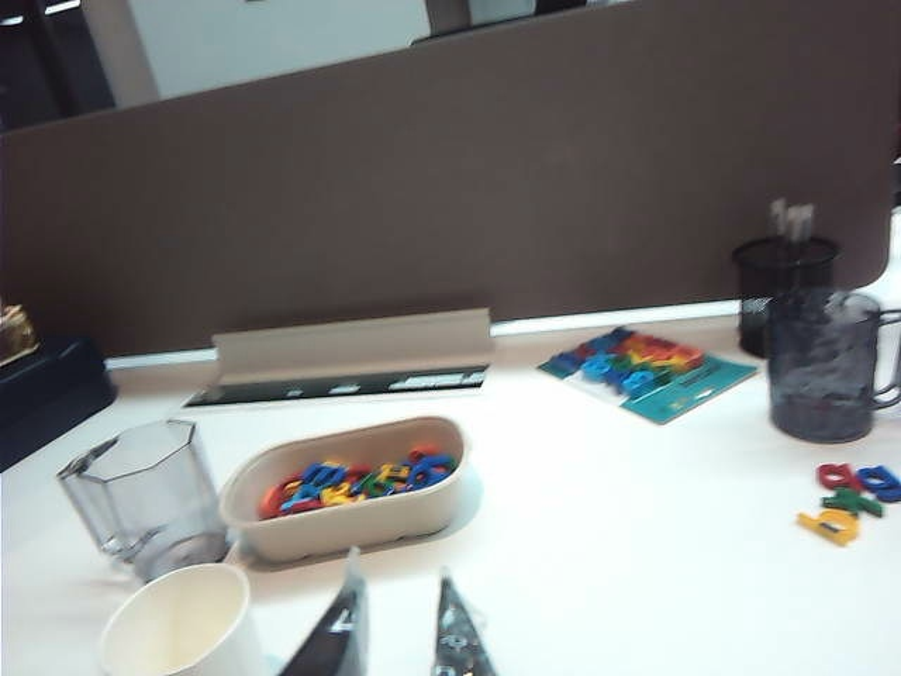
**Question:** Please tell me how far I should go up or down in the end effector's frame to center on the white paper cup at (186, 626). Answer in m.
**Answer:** Move 0.233 m down.

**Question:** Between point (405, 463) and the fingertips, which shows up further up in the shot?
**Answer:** In the shot, point (405, 463) appears further up.

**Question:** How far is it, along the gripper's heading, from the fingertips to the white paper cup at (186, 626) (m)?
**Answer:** Approximately 0.149 m.

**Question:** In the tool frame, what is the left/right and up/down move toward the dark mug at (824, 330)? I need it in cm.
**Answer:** You'd move 25.5 cm right and 14.7 cm down.

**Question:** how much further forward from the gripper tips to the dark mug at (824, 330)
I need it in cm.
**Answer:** The dark mug at (824, 330): 32.4 cm.

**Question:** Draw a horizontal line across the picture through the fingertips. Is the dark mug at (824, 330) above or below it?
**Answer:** In the picture, the dark mug at (824, 330) is above the fingertips.

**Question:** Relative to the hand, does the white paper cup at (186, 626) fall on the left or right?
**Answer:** Left, no doubt.

